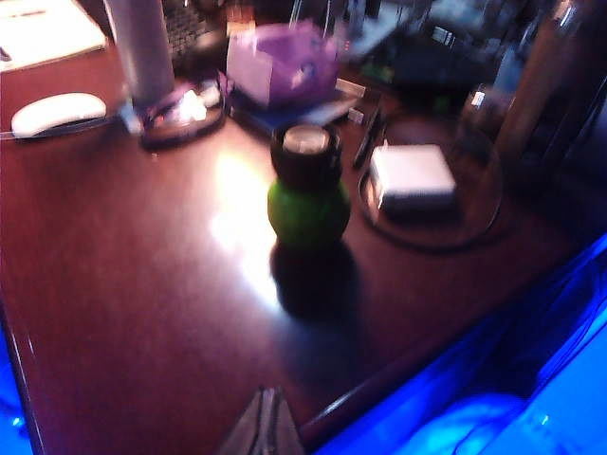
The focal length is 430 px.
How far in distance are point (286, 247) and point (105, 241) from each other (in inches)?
7.01

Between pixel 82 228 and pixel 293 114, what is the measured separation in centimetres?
30.5

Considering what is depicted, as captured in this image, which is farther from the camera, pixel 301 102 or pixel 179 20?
pixel 179 20

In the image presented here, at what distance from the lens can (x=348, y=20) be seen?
734mm

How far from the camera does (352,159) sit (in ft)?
1.783

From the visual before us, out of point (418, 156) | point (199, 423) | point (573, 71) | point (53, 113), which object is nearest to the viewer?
point (199, 423)

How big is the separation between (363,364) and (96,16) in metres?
0.831

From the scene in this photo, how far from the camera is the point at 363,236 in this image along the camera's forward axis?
0.444m

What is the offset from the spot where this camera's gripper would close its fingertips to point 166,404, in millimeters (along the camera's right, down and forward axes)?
(-93, 91, 215)

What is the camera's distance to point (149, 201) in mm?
470

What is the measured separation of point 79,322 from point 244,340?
0.138m

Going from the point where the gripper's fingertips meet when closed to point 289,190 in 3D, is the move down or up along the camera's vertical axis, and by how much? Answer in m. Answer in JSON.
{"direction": "up", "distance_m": 0.069}

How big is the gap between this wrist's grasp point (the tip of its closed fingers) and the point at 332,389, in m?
0.244

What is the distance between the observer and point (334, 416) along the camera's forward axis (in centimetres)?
31.0

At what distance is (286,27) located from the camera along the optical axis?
0.597 metres

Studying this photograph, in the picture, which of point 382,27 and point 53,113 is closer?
point 53,113

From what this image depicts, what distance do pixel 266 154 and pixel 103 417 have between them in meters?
0.340

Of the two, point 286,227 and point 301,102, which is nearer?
point 286,227

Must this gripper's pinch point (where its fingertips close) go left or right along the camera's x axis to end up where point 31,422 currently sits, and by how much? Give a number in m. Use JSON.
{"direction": "left", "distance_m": 0.184}

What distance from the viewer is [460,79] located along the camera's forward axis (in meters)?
0.645

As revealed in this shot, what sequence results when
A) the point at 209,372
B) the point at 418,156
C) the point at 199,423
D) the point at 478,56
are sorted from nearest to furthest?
1. the point at 199,423
2. the point at 209,372
3. the point at 418,156
4. the point at 478,56

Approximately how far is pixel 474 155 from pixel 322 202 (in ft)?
0.909

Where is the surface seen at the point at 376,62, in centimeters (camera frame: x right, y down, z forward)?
(11.2, -27.4, 72.3)

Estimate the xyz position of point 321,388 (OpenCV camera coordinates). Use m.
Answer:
(0.009, 0.121, 0.323)

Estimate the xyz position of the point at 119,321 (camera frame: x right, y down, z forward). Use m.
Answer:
(-0.157, 0.079, 0.359)

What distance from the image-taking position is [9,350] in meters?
0.338

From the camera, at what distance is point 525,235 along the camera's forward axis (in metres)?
0.455
